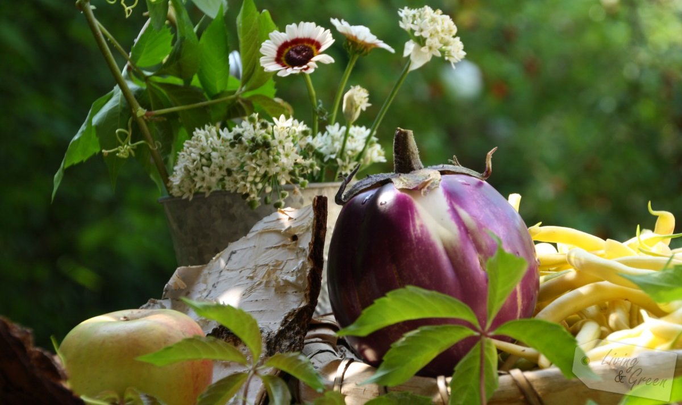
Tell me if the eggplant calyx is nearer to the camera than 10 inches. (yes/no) no
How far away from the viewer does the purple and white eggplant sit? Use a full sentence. The range from the camera to the purple and white eggplant is 19.4 inches.
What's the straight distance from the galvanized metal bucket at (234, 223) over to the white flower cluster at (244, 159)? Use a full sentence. The straight-line distance between the galvanized metal bucket at (234, 223) and the white flower cluster at (244, 159) is 1.8 inches.
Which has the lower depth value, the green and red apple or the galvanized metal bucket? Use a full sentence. Out of the green and red apple and the galvanized metal bucket, closest to the camera is the green and red apple.
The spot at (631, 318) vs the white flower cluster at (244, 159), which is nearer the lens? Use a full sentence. Between the white flower cluster at (244, 159) and the spot at (631, 318), the nearer to the camera turns out to be the spot at (631, 318).
